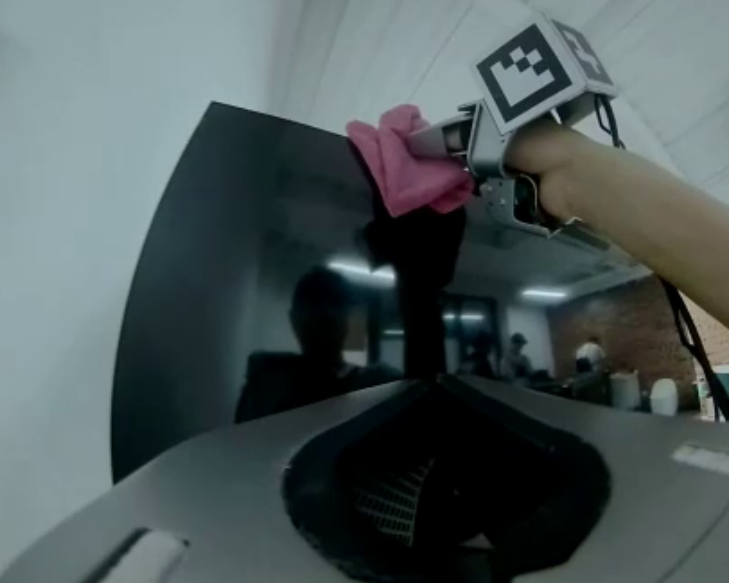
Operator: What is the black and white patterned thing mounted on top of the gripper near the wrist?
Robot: A cube with printed square markers
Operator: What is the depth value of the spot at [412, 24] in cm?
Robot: 87.1 cm
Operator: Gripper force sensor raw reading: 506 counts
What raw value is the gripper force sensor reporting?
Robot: The gripper force sensor is reporting 506 counts.
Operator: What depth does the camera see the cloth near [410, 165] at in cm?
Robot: 24.6 cm
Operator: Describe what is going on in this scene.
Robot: An arm with a metal gripper device is holding something pink against the top edge of a glossy black panel, as if wiping it. The panel reflects a room with lights, a brick wall and several people. In the foreground is part of a grey device with a dark opening in it.
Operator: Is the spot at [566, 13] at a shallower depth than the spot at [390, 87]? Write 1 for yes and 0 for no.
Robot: 1
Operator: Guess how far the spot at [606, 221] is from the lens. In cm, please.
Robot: 13.3 cm
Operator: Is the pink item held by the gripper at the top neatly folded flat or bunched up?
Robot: It is bunched up.
